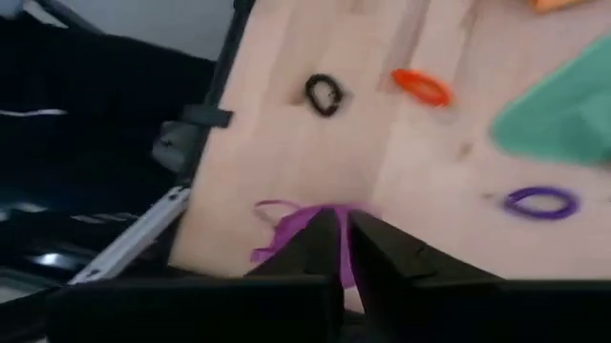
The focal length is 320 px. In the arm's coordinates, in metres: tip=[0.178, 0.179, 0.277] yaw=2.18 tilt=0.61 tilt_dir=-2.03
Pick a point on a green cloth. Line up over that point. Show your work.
Green cloth: pixel (552, 127)
Going straight down, the gripper lands at: (389, 225)
Gap right in the image: about 0.153 m
Gap up in the image: about 0.091 m
Image right, in the arm's axes = (cos(yaw), sin(yaw)) = (cos(2.18), sin(2.18)) = (-0.572, 0.820)
Image up, in the arm's axes = (-sin(yaw), cos(yaw)) = (-0.820, -0.572)
Move = gap right * image right + gap up * image up = 0.153 * (-0.572, 0.820) + 0.091 * (-0.820, -0.572) = (-0.162, 0.073) m
Goal = tip + move = (0.178, 0.179) + (-0.162, 0.073) = (0.016, 0.252) m
Distance to move = sqrt((-0.162)^2 + 0.073^2) = 0.178 m
Lined up to begin with (within 0.02 m)? 0.178 >= 0.02, so no
